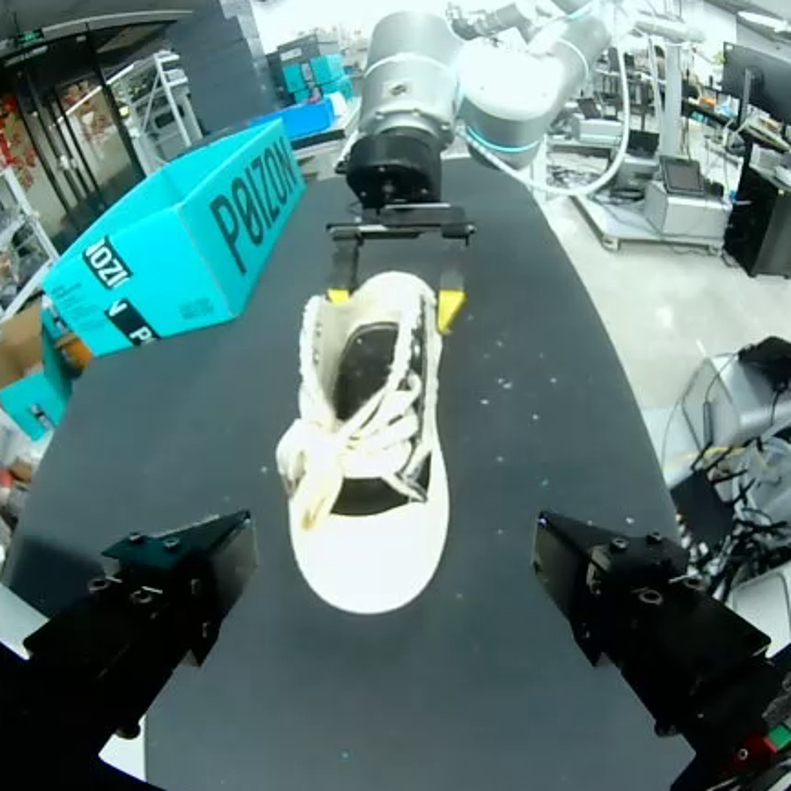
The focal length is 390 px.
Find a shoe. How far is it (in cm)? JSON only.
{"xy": [358, 461], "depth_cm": 19.4}
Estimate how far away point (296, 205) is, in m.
0.62
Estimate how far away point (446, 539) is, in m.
0.23
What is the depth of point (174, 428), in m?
0.34
